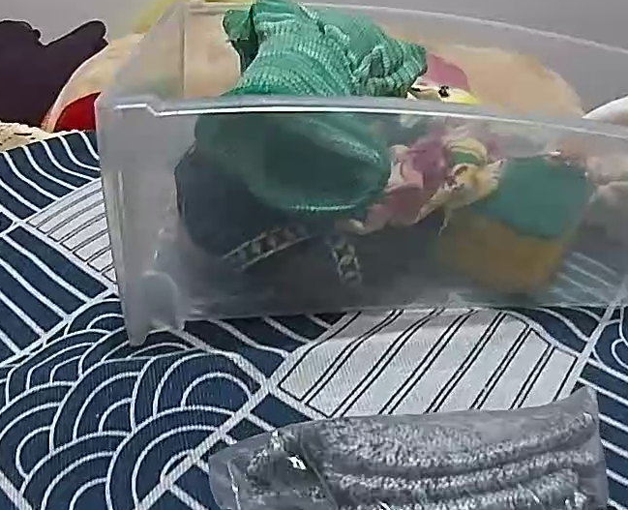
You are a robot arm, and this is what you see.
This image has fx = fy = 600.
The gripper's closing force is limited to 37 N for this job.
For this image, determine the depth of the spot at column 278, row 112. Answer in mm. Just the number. 146
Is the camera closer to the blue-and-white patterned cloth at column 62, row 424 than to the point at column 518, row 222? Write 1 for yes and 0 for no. 1
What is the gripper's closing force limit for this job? The closing force limit is 37 N.
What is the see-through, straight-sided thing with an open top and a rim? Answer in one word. Bin
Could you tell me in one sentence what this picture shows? A clear plastic bin holding colorful fabric items sits on a blue-and-white patterned cloth, with a fuzzy grey item in clear plastic wrapping in front of it.
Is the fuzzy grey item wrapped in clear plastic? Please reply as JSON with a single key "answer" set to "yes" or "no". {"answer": "yes"}
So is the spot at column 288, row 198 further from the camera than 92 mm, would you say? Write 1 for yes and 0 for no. 1
